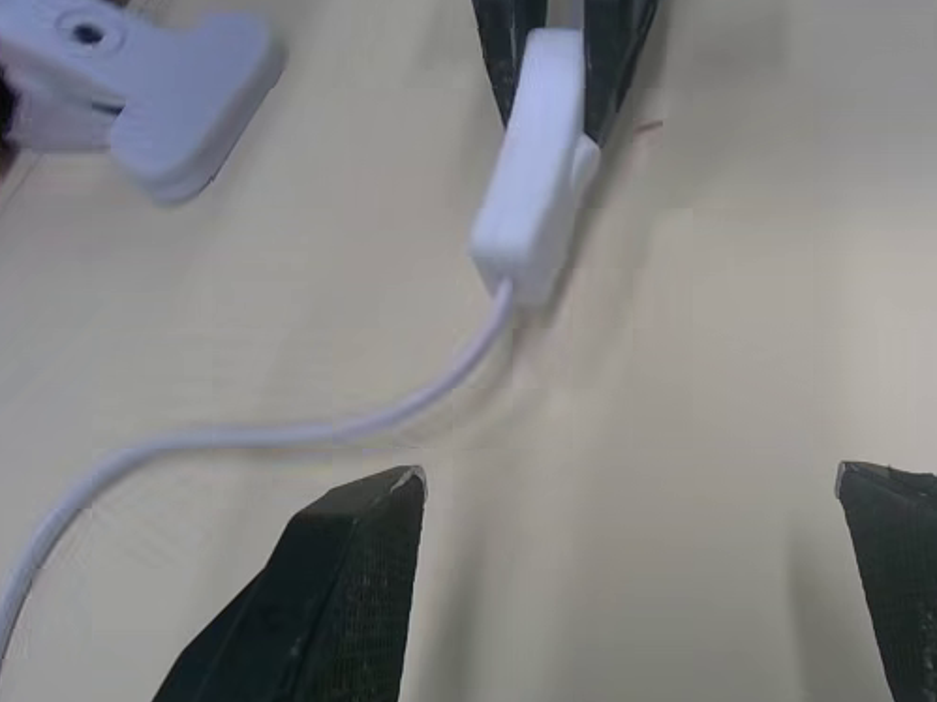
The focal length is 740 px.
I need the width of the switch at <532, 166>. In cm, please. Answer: I'd put it at 2.1 centimetres.
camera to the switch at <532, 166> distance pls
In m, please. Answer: Roughly 0.150 metres from the viewpoint.
